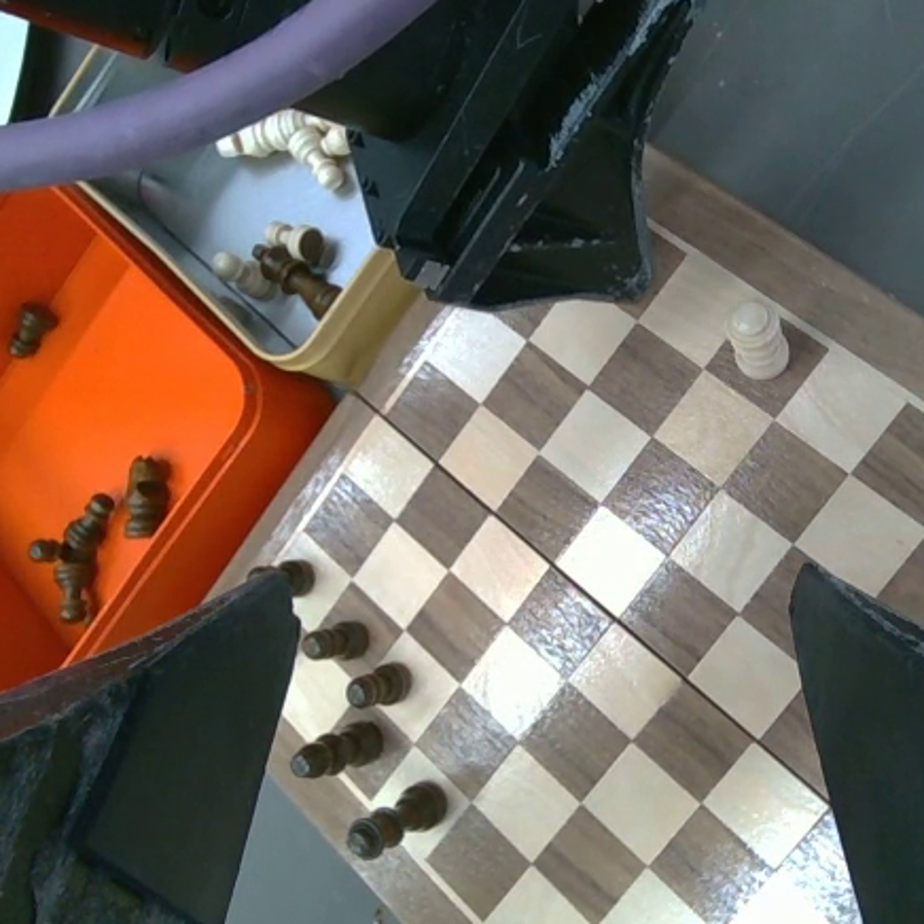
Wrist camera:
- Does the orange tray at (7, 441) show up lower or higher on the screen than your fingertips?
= higher
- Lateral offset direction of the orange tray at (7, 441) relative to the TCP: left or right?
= left
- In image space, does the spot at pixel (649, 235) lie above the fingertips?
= yes
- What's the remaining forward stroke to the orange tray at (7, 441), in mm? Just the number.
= 210
